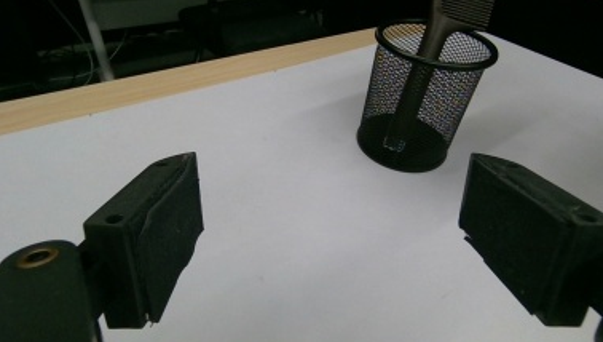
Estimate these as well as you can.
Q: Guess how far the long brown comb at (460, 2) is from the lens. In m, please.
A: About 0.273 m
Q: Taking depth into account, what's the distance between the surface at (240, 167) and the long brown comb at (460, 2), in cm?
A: About 22.0 cm
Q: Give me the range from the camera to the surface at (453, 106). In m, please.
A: About 0.255 m
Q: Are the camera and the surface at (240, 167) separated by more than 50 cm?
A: No
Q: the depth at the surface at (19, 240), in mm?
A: About 216 mm
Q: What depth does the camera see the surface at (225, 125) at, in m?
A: About 0.324 m
